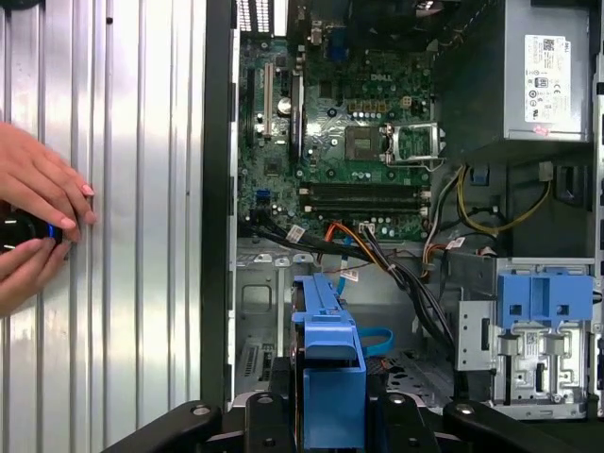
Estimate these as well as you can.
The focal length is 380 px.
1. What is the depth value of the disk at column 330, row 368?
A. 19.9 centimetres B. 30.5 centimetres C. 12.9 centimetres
C. 12.9 centimetres
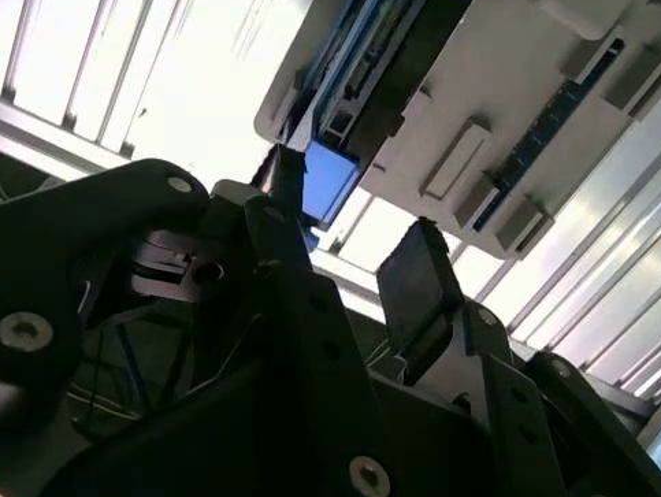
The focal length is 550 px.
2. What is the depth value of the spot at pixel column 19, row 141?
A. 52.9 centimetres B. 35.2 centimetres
B. 35.2 centimetres
